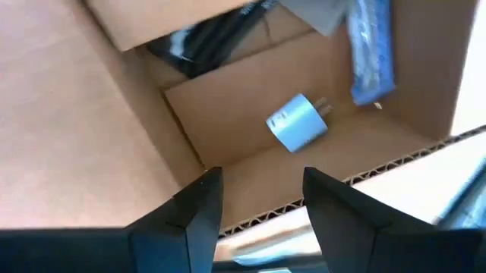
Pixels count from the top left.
Out of the blue packet at pixel column 370, row 52 and the small white plug adapter, the TCP is closer to the small white plug adapter.
Measured from the fingertips in the gripper frame, the dark packet at pixel column 213, row 38 lies 0.034 m left, 0.060 m up and 0.123 m forward.
